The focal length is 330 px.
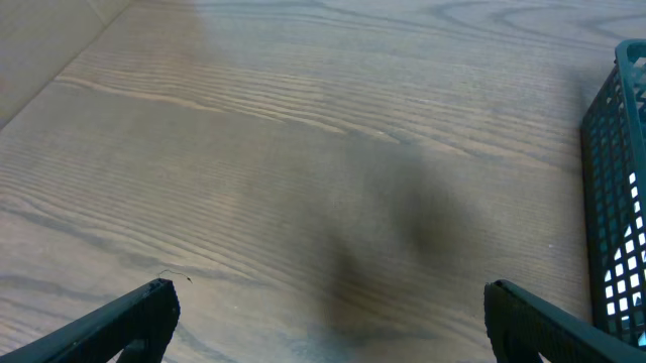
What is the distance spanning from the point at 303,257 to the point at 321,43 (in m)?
0.309

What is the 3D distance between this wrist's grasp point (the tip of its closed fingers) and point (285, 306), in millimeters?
204

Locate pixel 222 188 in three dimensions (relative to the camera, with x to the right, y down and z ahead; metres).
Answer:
(-0.111, 0.006, 0.352)

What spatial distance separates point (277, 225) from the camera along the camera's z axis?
32.3cm

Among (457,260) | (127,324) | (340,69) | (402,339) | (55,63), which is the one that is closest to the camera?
(127,324)

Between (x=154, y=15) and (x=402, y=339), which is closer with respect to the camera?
(x=402, y=339)

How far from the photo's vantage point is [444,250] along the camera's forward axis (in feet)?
0.962

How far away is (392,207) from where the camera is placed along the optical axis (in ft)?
1.051

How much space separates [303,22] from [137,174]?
0.319 m

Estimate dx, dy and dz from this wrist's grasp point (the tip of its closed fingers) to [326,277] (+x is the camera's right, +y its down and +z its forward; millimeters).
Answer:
(2, 51, 196)

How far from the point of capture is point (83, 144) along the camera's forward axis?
407mm

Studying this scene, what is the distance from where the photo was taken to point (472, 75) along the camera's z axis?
402 mm

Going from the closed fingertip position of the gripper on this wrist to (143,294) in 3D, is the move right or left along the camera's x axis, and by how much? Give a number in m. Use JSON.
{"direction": "left", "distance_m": 0.046}

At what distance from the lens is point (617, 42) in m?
0.405

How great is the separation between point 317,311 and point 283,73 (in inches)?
12.03

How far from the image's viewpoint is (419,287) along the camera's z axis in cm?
27.9

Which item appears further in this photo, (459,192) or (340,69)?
(340,69)

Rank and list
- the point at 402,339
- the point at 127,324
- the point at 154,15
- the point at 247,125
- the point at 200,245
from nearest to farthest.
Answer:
1. the point at 127,324
2. the point at 402,339
3. the point at 200,245
4. the point at 247,125
5. the point at 154,15

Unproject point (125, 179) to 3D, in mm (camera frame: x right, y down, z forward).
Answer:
(-228, -3, 371)

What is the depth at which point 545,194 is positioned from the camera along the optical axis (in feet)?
1.020

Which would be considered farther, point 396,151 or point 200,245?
point 396,151

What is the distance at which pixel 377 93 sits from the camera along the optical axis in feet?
1.317

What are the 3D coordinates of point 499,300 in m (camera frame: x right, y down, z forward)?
(0.046, 0.032, 0.087)

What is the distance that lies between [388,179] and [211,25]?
1.274 ft

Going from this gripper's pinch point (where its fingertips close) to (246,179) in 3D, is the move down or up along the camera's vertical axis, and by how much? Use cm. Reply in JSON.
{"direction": "up", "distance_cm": 3.6}

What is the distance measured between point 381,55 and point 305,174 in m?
0.206

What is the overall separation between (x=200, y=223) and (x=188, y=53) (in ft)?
0.939
